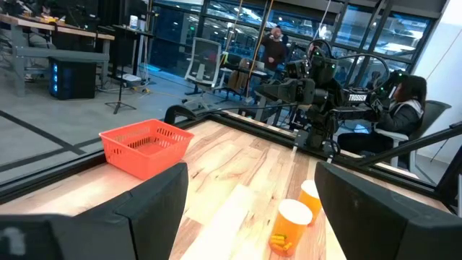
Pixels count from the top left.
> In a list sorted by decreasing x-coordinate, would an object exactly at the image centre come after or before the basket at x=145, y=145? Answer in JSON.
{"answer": "before"}
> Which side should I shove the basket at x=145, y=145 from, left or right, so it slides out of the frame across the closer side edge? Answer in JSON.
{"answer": "right"}
